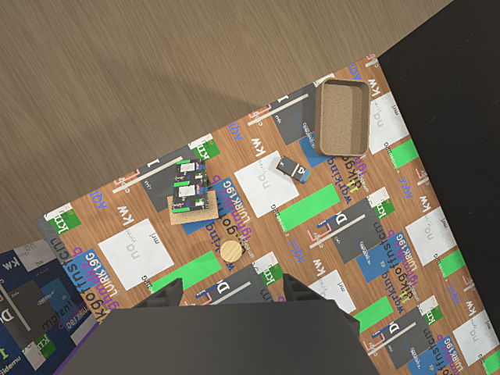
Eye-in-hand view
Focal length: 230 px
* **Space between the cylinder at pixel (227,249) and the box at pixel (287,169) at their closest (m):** 0.132
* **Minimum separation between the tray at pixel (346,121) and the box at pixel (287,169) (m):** 0.034
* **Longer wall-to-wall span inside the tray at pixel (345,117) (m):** 0.120
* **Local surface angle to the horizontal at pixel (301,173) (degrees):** 0
